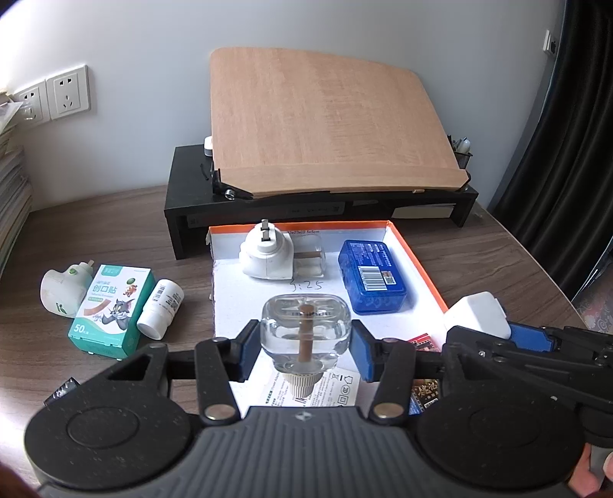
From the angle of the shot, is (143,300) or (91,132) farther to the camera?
(91,132)

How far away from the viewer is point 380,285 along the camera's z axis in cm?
29.4

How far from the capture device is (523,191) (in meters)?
0.686

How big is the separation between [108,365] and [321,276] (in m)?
0.254

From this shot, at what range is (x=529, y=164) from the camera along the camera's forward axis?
0.628 metres

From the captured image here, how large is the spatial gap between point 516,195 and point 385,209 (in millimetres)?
607

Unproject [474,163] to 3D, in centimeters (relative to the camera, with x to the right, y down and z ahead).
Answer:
(47.3, -27.8, 67.1)

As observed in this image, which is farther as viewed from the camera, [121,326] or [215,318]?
[215,318]

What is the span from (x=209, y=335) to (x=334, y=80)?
398 millimetres

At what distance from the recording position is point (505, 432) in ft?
0.143

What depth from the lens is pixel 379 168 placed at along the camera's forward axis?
0.347 meters

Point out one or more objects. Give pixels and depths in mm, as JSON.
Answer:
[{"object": "black monitor stand", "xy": [191, 214], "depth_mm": 304}, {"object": "white plug-in diffuser", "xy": [267, 254], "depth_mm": 281}, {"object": "green plaster box", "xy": [111, 306], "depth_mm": 231}, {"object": "paper leaflet", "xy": [326, 390], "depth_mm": 211}, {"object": "small white bottle", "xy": [161, 308], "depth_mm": 244}, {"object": "blue case", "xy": [371, 281], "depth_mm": 296}]

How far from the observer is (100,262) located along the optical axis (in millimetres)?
307

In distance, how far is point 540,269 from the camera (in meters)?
0.421

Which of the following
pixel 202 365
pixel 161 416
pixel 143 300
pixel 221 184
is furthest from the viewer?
pixel 221 184

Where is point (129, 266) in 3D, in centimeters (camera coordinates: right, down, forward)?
(-22.3, 0.5, 31.2)

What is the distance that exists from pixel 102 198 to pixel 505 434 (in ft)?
1.875

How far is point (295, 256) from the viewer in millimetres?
315
